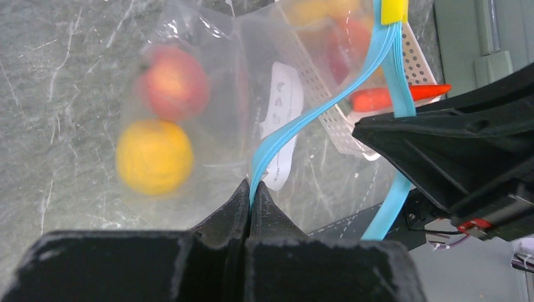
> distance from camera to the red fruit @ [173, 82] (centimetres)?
It's roughly 40.4 cm from the lens.
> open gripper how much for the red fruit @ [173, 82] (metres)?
I'd put it at 0.096 m.
